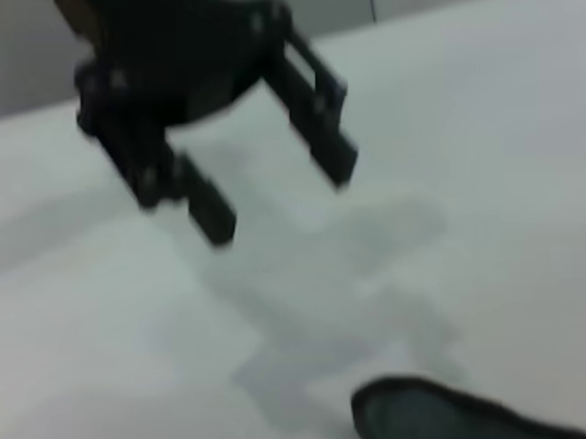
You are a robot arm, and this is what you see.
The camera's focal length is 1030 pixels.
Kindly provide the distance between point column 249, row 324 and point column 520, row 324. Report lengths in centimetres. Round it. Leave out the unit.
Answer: 12
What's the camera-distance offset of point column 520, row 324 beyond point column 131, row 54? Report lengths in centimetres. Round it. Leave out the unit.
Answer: 6
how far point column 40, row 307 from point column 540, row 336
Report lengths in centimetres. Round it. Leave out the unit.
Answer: 25
